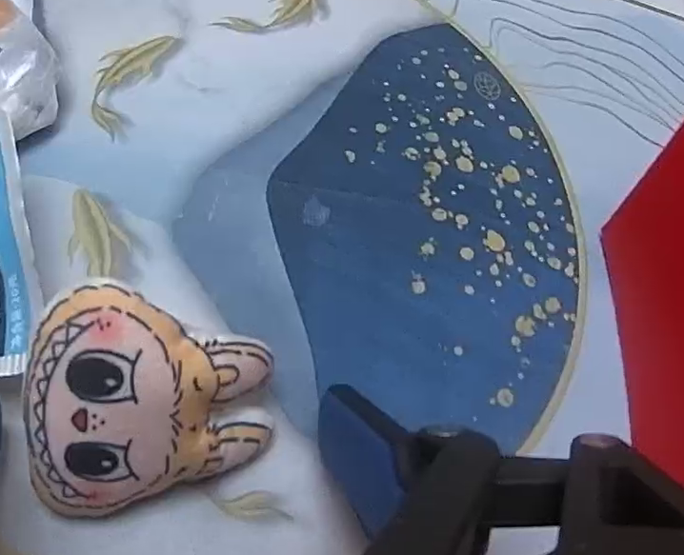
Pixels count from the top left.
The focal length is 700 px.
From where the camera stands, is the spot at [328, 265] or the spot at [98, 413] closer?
the spot at [98, 413]
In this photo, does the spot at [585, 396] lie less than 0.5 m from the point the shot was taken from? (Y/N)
Y
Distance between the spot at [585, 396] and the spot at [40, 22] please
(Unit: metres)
~0.22 m
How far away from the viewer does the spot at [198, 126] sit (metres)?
~0.22 m
